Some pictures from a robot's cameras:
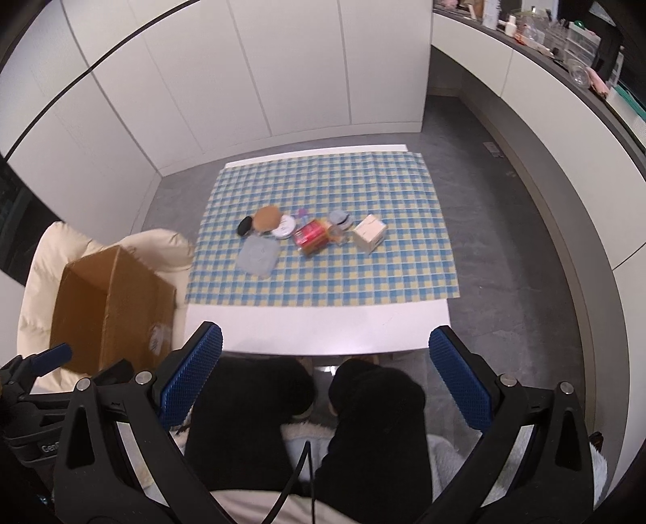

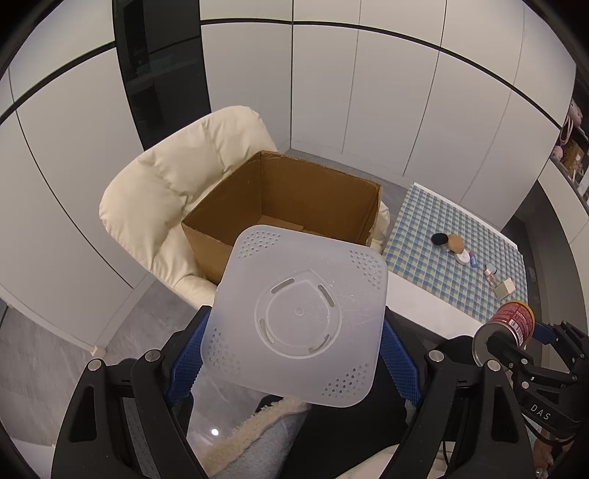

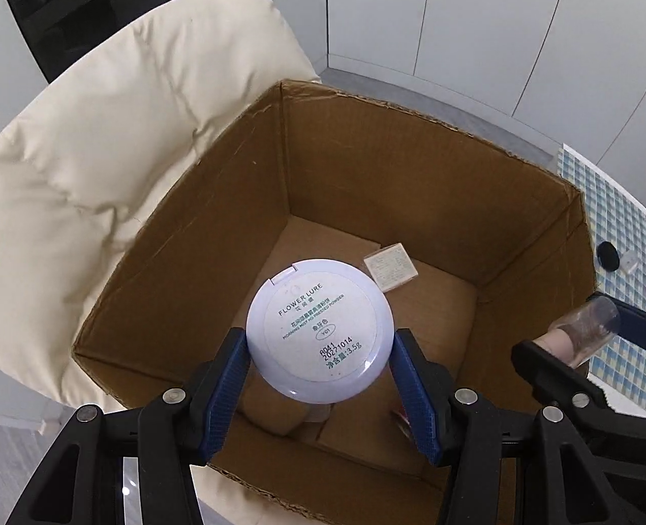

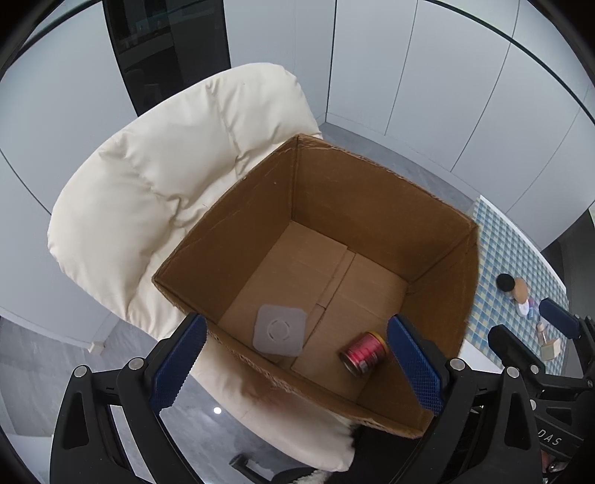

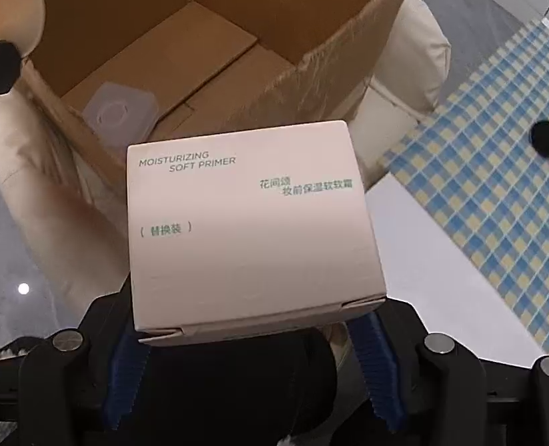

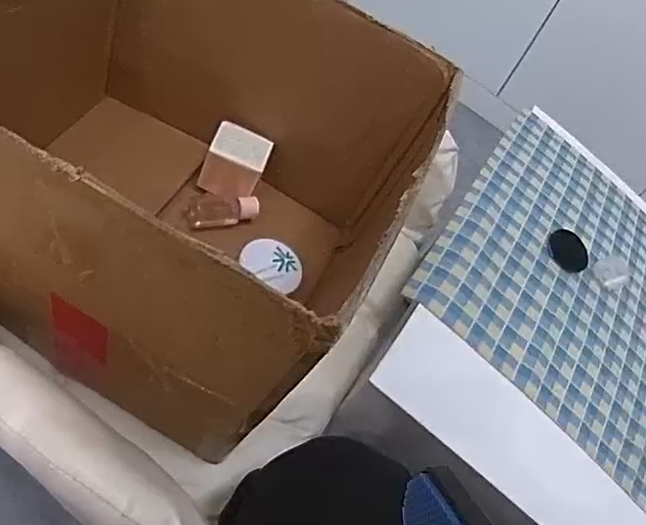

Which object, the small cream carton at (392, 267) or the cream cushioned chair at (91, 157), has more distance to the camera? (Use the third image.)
It would be the small cream carton.
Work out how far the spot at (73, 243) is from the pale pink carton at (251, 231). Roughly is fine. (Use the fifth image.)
Around 27 cm.
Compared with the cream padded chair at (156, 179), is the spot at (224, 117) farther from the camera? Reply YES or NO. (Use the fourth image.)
YES.
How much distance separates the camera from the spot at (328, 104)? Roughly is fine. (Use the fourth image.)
It's roughly 127 cm from the lens.
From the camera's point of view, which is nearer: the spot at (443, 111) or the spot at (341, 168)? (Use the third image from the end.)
The spot at (341, 168), by the look of it.
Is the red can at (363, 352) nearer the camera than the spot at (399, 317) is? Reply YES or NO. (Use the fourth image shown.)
NO.
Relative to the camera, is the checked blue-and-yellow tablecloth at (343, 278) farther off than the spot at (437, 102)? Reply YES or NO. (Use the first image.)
NO.
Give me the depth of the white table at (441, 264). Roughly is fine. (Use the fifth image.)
Somewhere near 38 cm.
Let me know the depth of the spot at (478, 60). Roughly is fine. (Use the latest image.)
147 cm or so.
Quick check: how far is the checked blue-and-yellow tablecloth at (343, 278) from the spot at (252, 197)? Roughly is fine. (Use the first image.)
About 32 cm.
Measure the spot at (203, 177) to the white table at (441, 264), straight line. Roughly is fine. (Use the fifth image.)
Looks like 35 cm.
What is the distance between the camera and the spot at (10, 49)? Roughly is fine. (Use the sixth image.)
38 cm or so.
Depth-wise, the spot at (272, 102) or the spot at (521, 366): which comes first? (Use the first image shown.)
That would be the spot at (521, 366).
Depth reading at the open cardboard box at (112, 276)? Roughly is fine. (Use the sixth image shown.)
Roughly 29 cm from the viewpoint.
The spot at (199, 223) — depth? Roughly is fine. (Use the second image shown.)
That's 39 cm.
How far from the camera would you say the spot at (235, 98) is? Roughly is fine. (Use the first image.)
That's 107 cm.
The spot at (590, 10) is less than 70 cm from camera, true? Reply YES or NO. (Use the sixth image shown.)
NO.
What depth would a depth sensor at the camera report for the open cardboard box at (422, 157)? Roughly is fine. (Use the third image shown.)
About 26 cm from the camera.
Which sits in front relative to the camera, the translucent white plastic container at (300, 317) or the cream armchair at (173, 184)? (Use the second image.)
The translucent white plastic container, it seems.
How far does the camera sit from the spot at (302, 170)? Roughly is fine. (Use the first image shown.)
Around 63 cm.
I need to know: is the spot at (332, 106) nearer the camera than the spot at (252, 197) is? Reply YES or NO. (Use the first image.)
NO.
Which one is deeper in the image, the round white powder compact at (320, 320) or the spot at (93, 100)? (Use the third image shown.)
The spot at (93, 100) is the more distant one.
